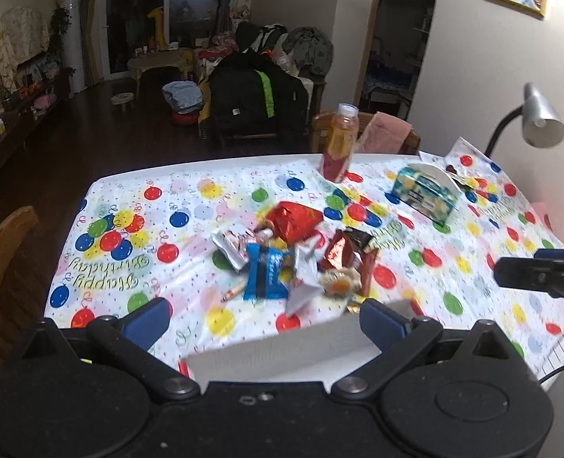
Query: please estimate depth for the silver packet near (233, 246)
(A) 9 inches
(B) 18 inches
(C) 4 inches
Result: B
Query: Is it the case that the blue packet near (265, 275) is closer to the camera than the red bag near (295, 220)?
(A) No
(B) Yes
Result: B
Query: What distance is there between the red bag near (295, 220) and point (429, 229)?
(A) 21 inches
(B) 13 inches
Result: B
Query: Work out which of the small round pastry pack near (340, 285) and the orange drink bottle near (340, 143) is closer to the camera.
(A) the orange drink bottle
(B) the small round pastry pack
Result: B
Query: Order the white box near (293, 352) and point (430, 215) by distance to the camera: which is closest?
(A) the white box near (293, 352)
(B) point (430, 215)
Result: A
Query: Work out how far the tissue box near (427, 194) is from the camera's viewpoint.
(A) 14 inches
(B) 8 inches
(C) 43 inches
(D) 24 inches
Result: D
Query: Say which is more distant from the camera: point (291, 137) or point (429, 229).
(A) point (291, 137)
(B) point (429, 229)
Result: A
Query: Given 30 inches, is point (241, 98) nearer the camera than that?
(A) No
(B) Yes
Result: A
